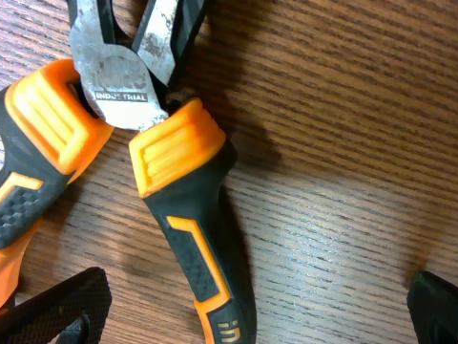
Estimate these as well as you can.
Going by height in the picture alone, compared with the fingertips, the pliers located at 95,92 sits higher.
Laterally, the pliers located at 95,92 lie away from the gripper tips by 3.1 cm left.
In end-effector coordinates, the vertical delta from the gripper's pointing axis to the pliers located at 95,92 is 6.0 cm up.
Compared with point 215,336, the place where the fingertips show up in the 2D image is higher.
